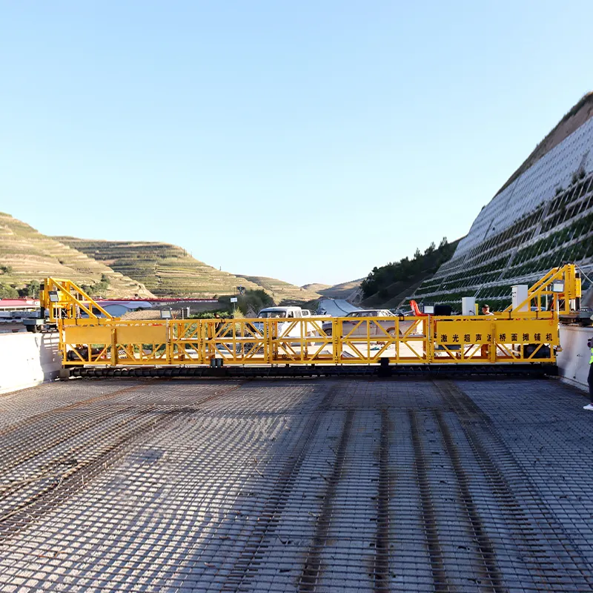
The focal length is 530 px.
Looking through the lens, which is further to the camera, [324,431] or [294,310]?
[294,310]

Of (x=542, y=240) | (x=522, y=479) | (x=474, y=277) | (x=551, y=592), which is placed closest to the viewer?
(x=551, y=592)

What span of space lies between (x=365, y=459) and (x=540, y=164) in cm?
5183

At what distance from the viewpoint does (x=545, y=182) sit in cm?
4447

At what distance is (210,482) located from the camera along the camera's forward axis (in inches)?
206

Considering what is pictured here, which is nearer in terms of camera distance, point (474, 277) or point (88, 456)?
point (88, 456)

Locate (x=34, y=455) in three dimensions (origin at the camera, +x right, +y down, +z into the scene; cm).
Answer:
(-312, 189, 627)

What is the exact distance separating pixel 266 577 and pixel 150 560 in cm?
88

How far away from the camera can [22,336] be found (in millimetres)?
12094

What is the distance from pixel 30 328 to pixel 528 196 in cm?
4551

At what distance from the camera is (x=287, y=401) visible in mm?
9578

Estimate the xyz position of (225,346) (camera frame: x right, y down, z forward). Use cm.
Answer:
(-185, 131, 1377)

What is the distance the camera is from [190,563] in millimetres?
3701

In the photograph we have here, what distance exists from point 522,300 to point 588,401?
20.4 feet

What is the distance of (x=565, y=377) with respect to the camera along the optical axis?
38.0 feet

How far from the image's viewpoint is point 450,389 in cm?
1059

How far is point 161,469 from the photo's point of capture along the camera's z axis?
18.8 ft

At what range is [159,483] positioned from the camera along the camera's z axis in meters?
5.29

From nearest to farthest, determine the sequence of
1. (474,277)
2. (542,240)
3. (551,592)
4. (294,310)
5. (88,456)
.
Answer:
(551,592)
(88,456)
(294,310)
(542,240)
(474,277)

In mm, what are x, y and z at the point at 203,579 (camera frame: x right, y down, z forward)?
(-618, 1879, 3502)

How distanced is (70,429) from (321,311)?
38084 mm

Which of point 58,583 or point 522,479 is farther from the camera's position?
point 522,479

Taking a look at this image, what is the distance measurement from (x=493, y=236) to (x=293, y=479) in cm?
5156
